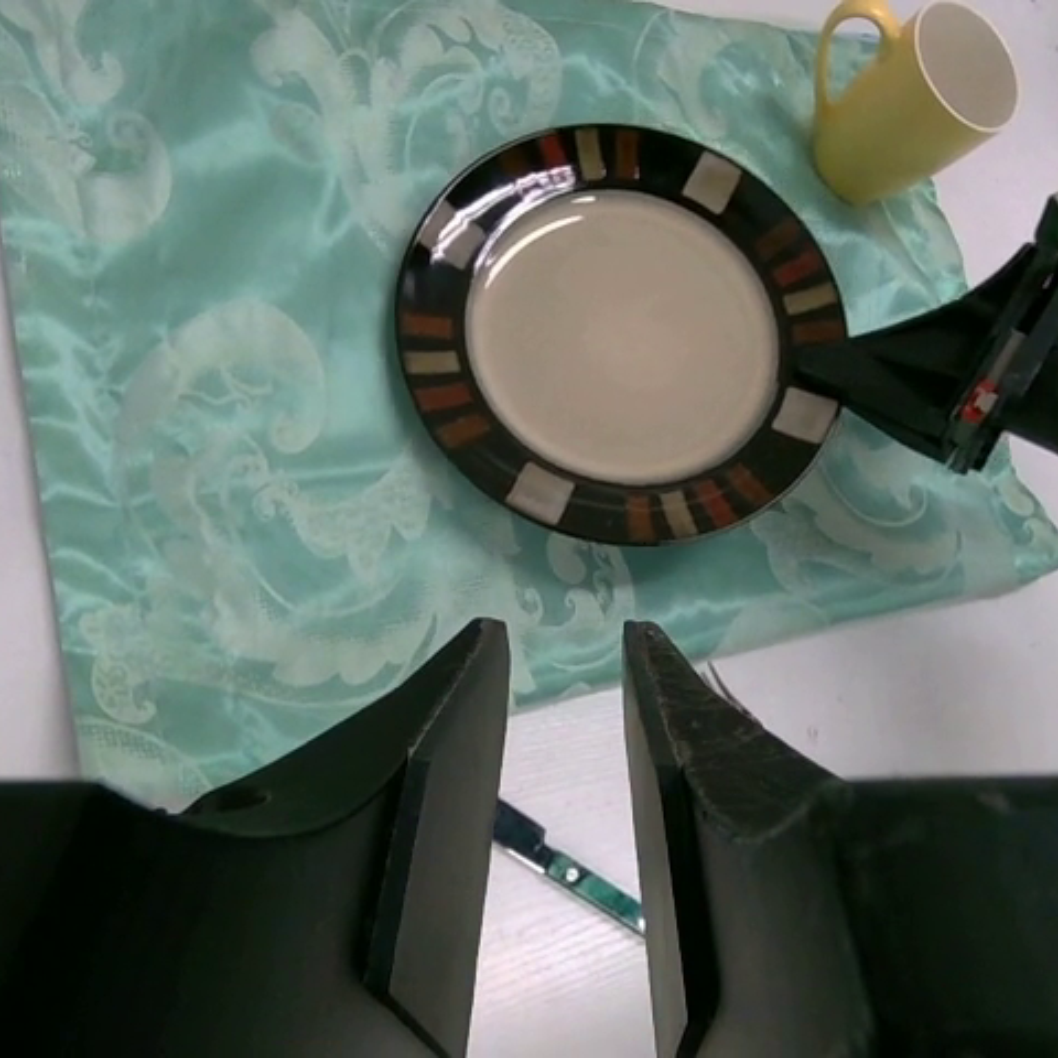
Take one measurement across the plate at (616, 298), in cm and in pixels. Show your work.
Real span: about 21.9 cm
Edges: (620, 126), (620, 543)
Apparent span = 543 - 126 = 417 px
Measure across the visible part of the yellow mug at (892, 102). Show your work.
Real span: about 11.4 cm
Edges: (816, 102), (1017, 102)
Apparent span = 1017 - 816 = 201 px
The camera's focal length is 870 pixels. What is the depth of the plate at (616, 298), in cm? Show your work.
Depth = focal length * real span / apparent span = 870 * 21.9 / 417 = 45.7 cm
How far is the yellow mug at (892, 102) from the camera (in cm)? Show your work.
Depth = focal length * real span / apparent span = 870 * 11.4 / 201 = 49.3 cm
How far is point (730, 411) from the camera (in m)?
0.452
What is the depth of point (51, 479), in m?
0.344
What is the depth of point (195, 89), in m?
0.390
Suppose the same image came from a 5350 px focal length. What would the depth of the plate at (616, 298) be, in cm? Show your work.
Depth = focal length * real span / apparent span = 5350 * 21.9 / 417 = 281.0 cm
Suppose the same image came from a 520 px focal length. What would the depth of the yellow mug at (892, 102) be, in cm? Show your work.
Depth = focal length * real span / apparent span = 520 * 11.4 / 201 = 29.5 cm
